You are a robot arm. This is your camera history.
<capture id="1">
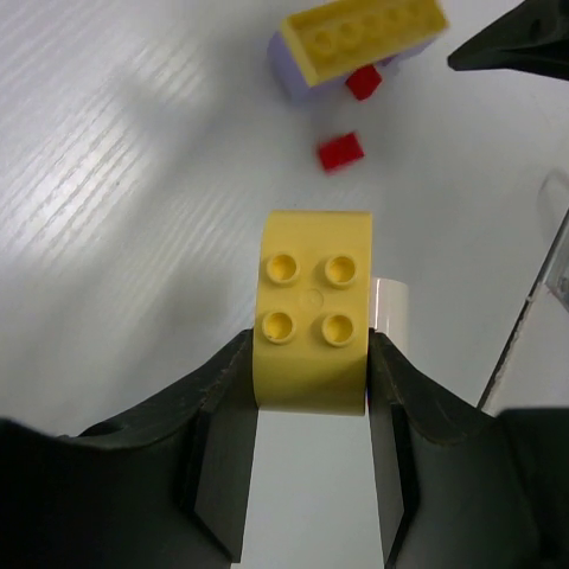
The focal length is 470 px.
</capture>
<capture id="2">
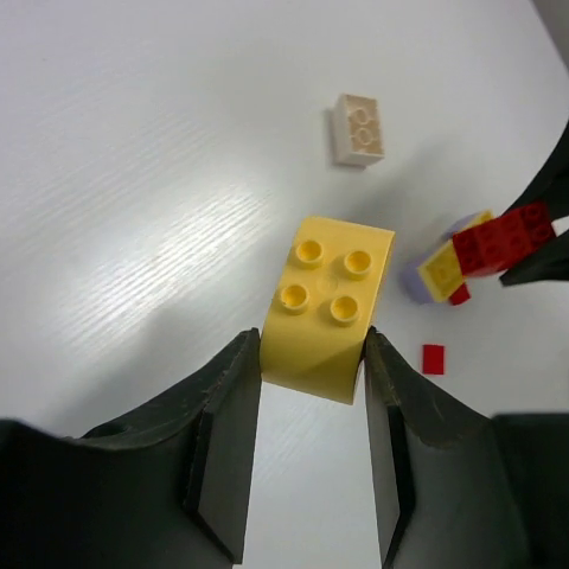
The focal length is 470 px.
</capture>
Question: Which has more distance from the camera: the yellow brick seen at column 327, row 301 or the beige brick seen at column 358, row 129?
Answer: The beige brick.

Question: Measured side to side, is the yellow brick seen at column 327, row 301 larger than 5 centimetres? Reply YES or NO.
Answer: NO.

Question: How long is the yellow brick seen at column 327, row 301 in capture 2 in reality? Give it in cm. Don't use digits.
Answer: Five centimetres.

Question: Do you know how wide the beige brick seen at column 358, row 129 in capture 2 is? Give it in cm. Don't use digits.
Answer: Four centimetres.

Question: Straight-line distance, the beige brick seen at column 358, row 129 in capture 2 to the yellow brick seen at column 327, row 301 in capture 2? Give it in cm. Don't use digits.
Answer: Twenty-four centimetres.

